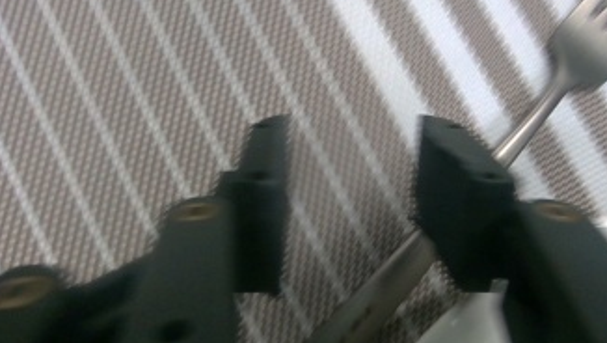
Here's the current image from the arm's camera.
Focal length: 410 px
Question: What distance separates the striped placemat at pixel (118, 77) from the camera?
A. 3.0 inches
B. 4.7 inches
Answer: B

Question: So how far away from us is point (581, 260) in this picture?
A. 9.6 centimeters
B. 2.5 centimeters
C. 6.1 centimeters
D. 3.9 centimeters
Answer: C

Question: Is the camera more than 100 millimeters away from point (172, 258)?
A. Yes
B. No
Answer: B

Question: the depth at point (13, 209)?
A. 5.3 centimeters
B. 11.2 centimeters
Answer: B

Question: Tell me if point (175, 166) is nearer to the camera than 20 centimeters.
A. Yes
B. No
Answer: A

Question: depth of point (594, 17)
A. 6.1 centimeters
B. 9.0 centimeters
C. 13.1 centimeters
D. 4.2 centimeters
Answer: C

